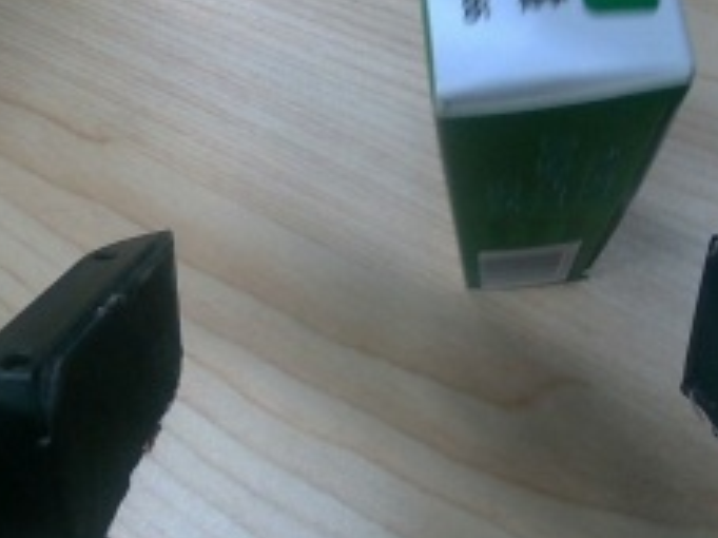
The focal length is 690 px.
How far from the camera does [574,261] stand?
138 millimetres

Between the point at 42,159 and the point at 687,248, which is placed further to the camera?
the point at 42,159

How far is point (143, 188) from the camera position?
0.18 metres

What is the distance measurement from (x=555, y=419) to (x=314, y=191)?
0.08m

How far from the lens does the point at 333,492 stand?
15.5 cm

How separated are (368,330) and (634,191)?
3.03 inches

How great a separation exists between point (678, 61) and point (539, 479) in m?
0.10

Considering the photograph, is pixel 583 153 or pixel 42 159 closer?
pixel 583 153

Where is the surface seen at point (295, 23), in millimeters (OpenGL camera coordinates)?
(-17, 68, -187)

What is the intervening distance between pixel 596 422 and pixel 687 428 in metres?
0.02

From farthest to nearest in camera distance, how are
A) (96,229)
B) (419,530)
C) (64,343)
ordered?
1. (96,229)
2. (419,530)
3. (64,343)

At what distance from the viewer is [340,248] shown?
6.66 inches

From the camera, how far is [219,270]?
0.17m

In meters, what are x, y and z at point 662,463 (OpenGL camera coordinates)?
(0.064, -0.041, -0.146)

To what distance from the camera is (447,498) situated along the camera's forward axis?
0.15m

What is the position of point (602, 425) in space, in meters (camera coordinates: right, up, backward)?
(0.053, -0.034, -0.150)

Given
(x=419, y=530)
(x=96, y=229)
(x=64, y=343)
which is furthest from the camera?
(x=96, y=229)

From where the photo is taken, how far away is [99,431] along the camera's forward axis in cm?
7.5

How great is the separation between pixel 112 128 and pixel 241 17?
0.05 meters

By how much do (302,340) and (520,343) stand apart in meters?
0.05

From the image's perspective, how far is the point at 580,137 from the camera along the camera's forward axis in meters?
0.08

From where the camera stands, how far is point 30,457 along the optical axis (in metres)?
0.07
